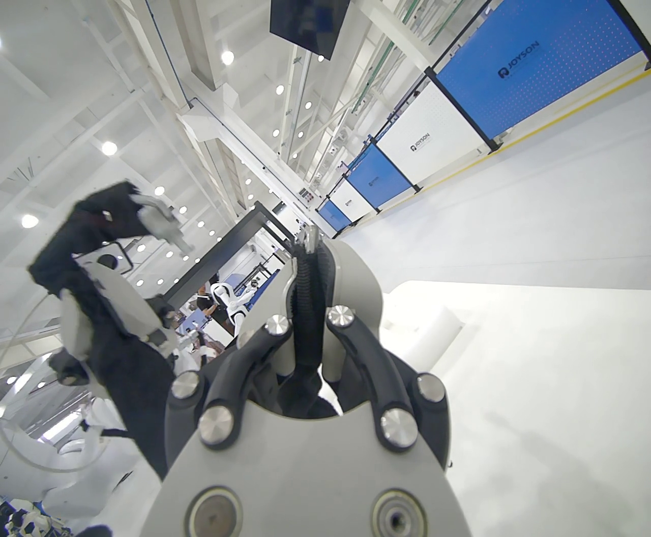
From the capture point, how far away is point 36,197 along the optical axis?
321.4 centimetres

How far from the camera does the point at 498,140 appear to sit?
258.4 centimetres

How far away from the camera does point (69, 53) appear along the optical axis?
7.399ft

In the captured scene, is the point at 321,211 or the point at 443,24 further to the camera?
the point at 321,211

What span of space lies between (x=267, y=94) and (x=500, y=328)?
5930 mm

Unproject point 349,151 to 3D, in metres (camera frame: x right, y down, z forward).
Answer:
(0.894, -2.612, 5.667)

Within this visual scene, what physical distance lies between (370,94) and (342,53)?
94.3 cm

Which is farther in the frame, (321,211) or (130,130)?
(321,211)

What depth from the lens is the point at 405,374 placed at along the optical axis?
2.95 inches

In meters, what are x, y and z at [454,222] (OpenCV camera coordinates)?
(1.309, -0.363, 2.159)

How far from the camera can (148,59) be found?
2.77 metres

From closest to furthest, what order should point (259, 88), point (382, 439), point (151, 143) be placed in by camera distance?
point (382, 439) → point (151, 143) → point (259, 88)

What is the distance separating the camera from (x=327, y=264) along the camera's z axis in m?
0.11

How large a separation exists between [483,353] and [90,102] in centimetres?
437.0

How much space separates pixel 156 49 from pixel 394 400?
12.859 ft

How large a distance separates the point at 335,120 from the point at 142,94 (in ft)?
12.99

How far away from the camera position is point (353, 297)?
0.334ft

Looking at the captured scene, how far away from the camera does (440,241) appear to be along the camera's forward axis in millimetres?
2107

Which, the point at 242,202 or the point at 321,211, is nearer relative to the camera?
the point at 321,211

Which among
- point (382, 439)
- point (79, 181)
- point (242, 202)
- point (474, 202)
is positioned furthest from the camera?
point (242, 202)

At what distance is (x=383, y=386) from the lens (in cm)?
6.6

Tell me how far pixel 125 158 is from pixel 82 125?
0.96 metres

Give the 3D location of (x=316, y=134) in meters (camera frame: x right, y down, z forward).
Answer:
(0.120, -3.045, 5.741)
